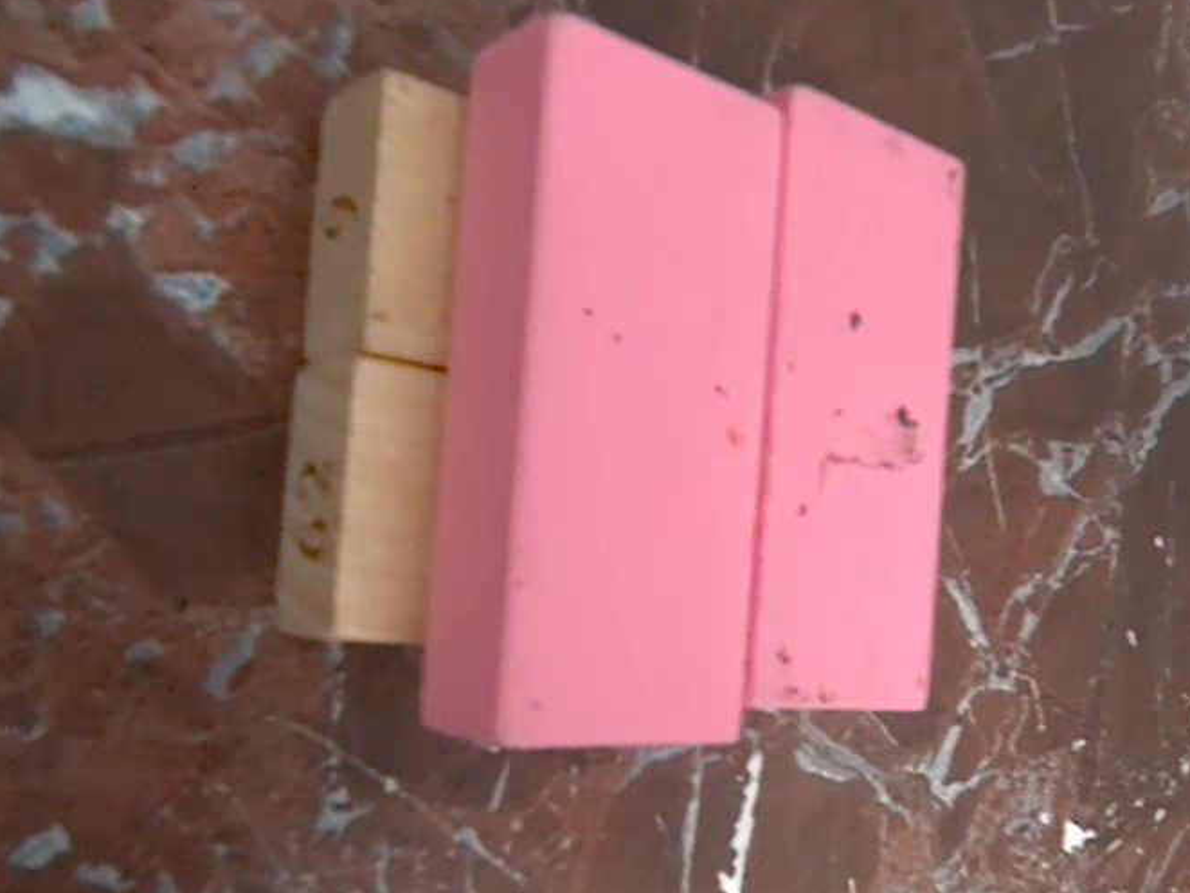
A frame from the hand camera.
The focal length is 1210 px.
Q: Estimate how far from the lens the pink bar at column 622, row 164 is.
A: 110 millimetres.
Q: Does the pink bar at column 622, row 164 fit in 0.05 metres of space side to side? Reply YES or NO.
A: YES.
